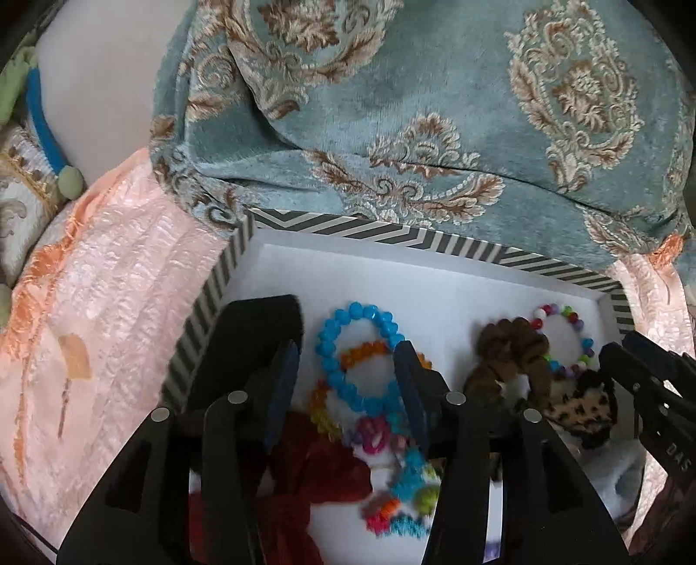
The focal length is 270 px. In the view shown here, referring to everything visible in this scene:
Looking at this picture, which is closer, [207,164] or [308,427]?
[308,427]

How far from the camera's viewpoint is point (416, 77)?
184mm

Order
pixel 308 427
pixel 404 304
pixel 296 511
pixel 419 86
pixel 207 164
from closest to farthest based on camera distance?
pixel 296 511 < pixel 308 427 < pixel 404 304 < pixel 419 86 < pixel 207 164

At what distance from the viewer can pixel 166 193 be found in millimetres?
224

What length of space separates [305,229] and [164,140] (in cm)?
19.6

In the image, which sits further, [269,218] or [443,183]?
[443,183]

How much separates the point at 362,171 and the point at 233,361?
193 millimetres

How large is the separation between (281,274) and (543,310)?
19.9cm

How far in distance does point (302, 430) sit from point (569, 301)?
0.749 feet

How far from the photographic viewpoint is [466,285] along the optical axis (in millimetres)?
177

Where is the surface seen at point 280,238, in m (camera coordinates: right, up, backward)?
(-0.046, 0.033, -0.188)

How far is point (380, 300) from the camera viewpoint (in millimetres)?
171

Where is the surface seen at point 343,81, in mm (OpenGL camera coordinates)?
(-1, 189, -196)

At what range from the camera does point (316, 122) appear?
22.5cm

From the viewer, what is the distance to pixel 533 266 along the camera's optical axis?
0.540ft

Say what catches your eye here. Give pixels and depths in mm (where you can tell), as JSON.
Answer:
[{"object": "red scrunchie", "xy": [313, 487], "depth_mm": 98}, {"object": "leopard scrunchie", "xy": [579, 404]}, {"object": "orange bead bracelet", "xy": [363, 349]}, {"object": "brown scrunchie", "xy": [509, 348], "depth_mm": 132}, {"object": "multicolour bead bracelet", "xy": [566, 339]}, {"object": "teal patterned cushion", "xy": [413, 109], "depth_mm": 207}]

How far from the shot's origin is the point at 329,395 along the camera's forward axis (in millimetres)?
139

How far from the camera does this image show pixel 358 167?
9.01 inches
